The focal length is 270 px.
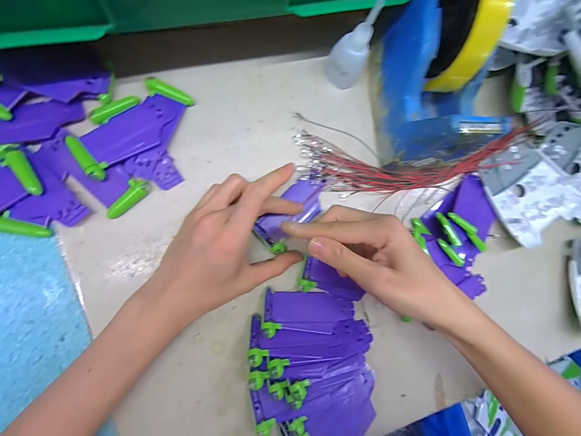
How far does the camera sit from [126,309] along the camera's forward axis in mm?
207

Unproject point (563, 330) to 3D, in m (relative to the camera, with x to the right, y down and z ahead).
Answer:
(0.314, 0.130, 0.306)

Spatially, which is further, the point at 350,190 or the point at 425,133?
the point at 350,190

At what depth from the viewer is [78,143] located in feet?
0.73

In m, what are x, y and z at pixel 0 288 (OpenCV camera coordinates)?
(-0.240, 0.058, 0.220)

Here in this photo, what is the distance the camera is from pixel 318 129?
0.918ft

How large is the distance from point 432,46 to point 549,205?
0.771 ft

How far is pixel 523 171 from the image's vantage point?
30.2 centimetres

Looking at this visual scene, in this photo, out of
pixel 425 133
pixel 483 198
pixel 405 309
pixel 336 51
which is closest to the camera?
pixel 405 309

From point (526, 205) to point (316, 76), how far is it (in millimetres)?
283

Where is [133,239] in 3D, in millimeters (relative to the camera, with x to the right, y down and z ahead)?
(-144, 20, 243)

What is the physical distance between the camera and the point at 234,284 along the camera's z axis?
0.713 ft

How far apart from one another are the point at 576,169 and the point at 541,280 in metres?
0.14

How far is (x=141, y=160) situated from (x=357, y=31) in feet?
0.72

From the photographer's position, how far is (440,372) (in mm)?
279

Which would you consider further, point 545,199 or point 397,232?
point 545,199

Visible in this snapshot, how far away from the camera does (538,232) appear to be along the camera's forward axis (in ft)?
0.97

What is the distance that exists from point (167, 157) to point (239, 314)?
16.3 cm

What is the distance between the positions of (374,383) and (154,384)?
8.14 inches

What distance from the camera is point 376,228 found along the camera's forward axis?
0.20m

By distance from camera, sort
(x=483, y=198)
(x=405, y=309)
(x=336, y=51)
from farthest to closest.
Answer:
(x=483, y=198)
(x=336, y=51)
(x=405, y=309)

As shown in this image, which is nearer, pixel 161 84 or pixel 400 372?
pixel 161 84

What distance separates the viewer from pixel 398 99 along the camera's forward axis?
0.25m
